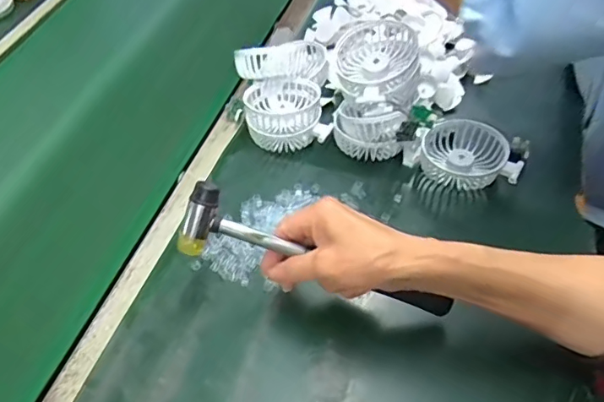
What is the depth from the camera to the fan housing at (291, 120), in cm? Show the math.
Opposite edges: (246, 126), (331, 126)
True size across the line of sight ~ 10.3 cm
Size in pixels = 331 - 246 = 85 px
Focal length ~ 480 px
Distance = focal length * true size / size in pixels = 480 * 10.3 / 85 = 58.2 cm
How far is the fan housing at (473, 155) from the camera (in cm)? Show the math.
Opposite edges: (418, 155), (527, 155)
True size across the line of sight ~ 12.2 cm
Size in pixels = 527 - 418 = 109 px
Distance = focal length * true size / size in pixels = 480 * 12.2 / 109 = 53.7 cm
